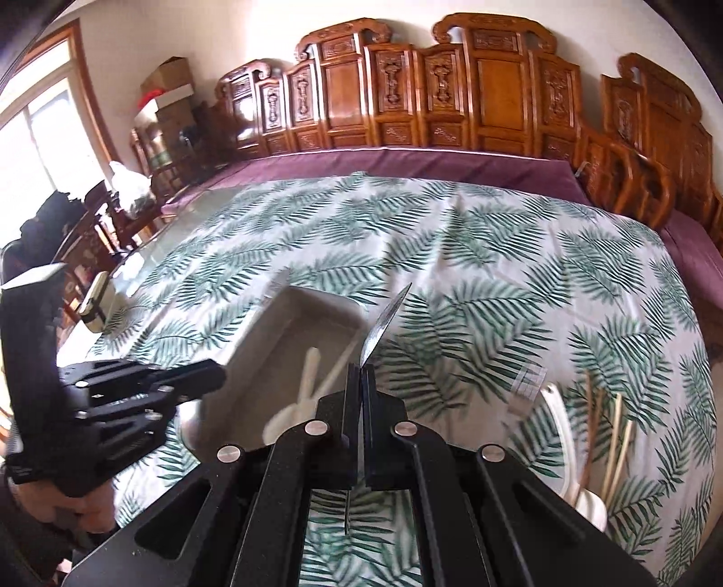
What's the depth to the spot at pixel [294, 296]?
Roughly 31.0 cm.
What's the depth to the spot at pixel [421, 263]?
Roughly 37.3 cm.
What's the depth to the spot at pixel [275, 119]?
Roughly 124.8 cm.
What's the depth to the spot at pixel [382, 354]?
Roughly 28.9 cm.
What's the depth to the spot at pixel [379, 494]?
Roughly 19.5 cm.
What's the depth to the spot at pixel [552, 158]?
Roughly 79.4 cm.
